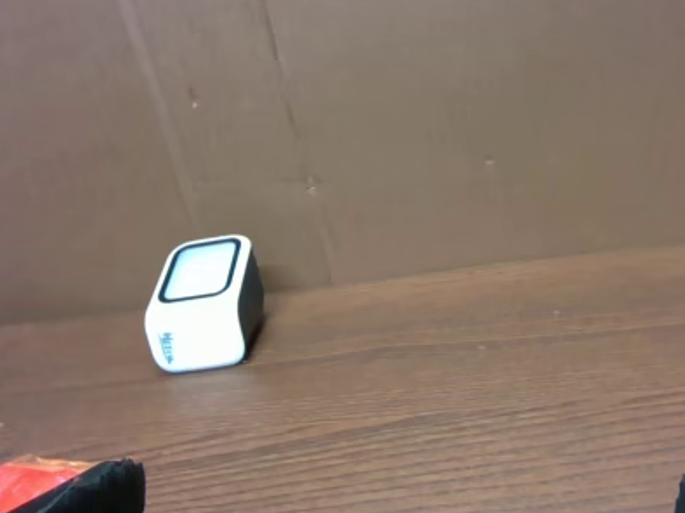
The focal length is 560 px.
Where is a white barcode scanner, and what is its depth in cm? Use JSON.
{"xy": [203, 314], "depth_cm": 50.4}
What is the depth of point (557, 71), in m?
0.548
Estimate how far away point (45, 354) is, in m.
0.617
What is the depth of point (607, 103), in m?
0.557
